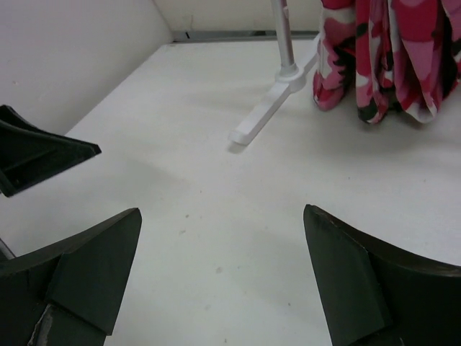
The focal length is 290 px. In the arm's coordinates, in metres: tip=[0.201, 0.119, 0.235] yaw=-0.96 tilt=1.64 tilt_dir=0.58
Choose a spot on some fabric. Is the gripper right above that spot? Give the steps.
Fabric: pixel (396, 48)
Where the gripper would land: (295, 328)
Error right in the picture ~ 0.183 m
Error up in the picture ~ 0.239 m
Picture right, in the arm's axes = (cos(yaw), sin(yaw)) = (cos(-0.96), sin(-0.96)) = (0.574, -0.819)
Picture up, in the arm's axes = (-sin(yaw), cos(yaw)) = (0.819, 0.574)
Move = error right * picture right + error up * picture up = 0.183 * (0.574, -0.819) + 0.239 * (0.819, 0.574) = (0.301, -0.013) m
Target = tip + move = (0.201, 0.119) + (0.301, -0.013) = (0.502, 0.106) m
Length of the move = sqrt(0.301**2 + (-0.013)**2) = 0.301 m
Lined up (within 0.02 m)? 0.301 >= 0.02, so no
